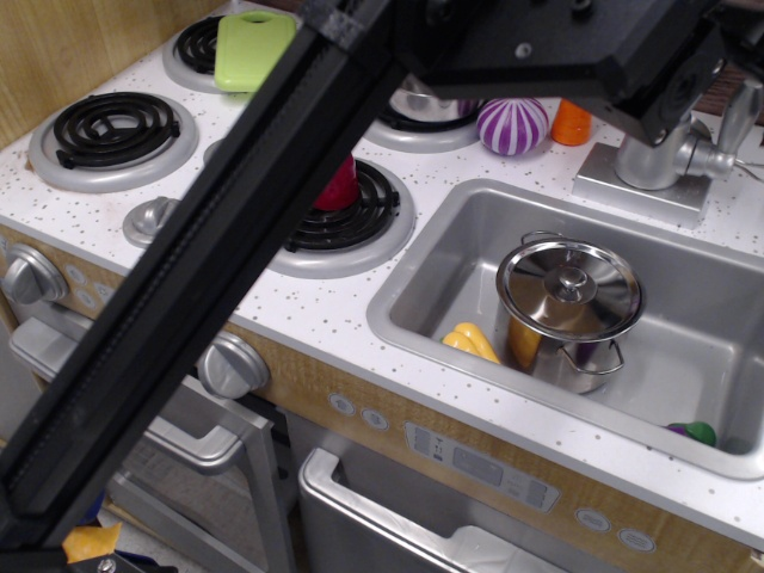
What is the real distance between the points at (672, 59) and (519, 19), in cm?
4.1
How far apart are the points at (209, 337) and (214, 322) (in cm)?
0.5
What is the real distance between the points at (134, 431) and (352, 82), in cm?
10.6
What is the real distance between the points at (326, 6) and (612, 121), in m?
0.082
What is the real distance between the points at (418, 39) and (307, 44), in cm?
2.7
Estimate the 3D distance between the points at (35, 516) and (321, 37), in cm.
14.0
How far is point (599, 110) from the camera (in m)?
0.196
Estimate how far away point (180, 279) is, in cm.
17.5
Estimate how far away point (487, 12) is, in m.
0.175
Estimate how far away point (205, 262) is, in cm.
17.4
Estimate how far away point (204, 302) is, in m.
0.181
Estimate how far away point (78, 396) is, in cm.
18.3
